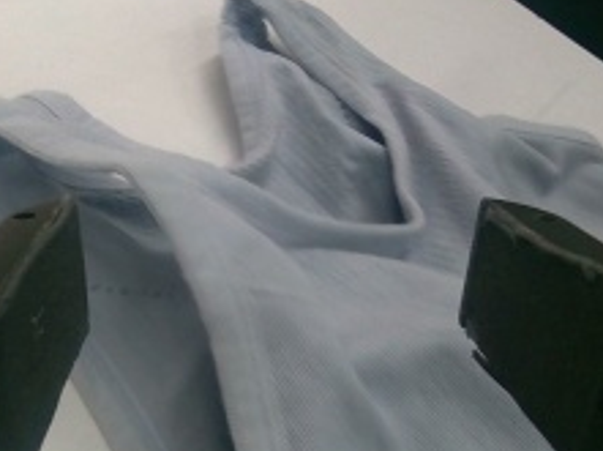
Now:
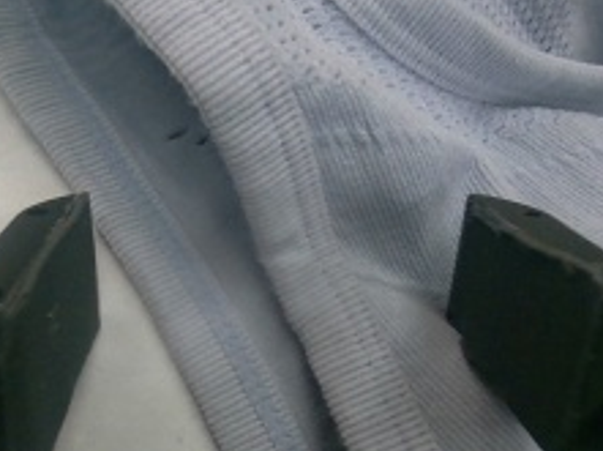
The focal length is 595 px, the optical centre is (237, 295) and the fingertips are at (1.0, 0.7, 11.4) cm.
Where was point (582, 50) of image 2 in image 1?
[360, 215]
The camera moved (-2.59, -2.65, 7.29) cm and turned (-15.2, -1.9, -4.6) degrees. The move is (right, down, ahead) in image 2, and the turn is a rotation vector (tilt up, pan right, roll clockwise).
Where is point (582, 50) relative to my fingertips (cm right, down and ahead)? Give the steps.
In image 1: (360, 215)
Lens distortion: small
Without the rotation = (360, 215) rotated by (15.2, 1.9, 4.6) degrees = (404, 55)
Shift in x = 404 − 582 = -178 px
Pixels from centre = 404 − 237 = 167 px
Depth = (focal length × move right − pixels from centre × move ahead) ÷ shift = (595 × (-2.59) − 167 × 7.29) ÷ (-178) = (-1541.05 − 1217.43) ÷ (-178) = -2758.48 ÷ (-178) = 15.5 cm
Right of the camera ≈ 9.1 cm
Down from the camera ≈ -6.5 cm
From the fingertips = (right, down, depth) − fingertips = (9.1, -6.5, 15.5) − (1.0, 0.7, 11.4) = (8.1, -7.2, 4.1) cm
Would closing now pinch that exact spot? no
